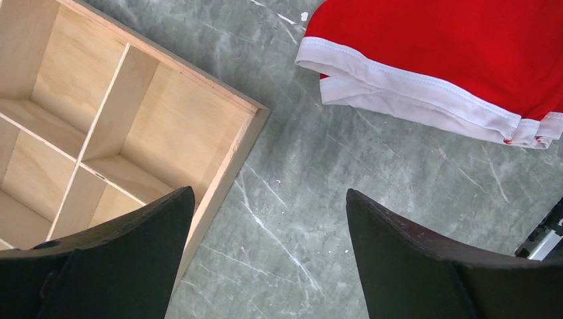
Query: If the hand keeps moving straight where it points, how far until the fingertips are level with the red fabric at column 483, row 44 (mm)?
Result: Roughly 123 millimeters ahead of the tips.
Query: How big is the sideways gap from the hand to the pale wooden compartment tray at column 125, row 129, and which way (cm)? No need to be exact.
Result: 14 centimeters to the left to line up with the pale wooden compartment tray at column 125, row 129.
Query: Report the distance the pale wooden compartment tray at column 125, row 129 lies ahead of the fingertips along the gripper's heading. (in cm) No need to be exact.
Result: 11 centimeters from the fingertips.
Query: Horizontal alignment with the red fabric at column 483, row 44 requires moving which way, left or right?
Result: Looks like right.
